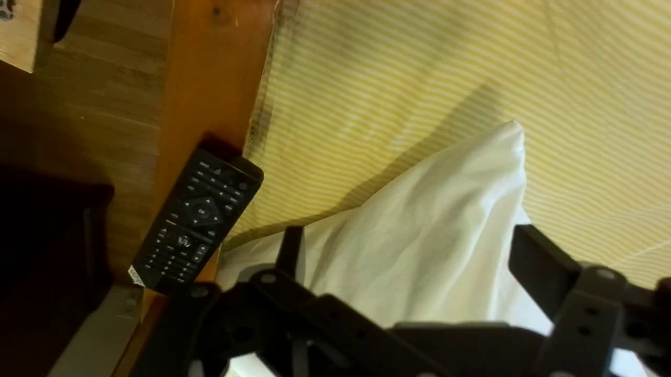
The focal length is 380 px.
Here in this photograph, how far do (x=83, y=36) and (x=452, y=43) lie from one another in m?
1.249

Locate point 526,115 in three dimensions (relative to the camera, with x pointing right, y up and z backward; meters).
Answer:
(0.192, 0.078, -0.395)

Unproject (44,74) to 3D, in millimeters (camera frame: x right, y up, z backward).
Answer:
(-941, 375, -1233)

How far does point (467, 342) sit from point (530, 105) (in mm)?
360

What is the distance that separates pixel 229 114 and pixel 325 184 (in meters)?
0.175

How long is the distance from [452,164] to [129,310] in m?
1.707

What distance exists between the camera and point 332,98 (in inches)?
15.22

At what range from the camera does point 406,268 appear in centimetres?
35.7

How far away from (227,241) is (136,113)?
1.031 m

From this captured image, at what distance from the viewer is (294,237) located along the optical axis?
0.144 m

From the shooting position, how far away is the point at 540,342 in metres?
0.092

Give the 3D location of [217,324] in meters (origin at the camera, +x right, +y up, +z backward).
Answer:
(-0.033, -0.036, -0.104)

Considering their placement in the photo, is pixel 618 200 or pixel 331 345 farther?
pixel 618 200

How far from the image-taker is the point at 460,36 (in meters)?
0.351

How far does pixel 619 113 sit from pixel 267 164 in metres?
0.369

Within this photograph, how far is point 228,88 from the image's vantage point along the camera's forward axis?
0.279 m

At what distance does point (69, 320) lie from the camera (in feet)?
4.630

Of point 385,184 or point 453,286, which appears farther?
point 385,184

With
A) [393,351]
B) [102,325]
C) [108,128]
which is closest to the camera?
[393,351]

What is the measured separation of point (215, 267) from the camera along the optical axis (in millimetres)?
385

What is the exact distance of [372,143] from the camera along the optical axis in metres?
0.414

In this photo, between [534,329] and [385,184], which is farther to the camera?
[385,184]

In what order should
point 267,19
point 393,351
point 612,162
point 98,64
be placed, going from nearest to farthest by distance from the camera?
point 393,351 < point 267,19 < point 612,162 < point 98,64
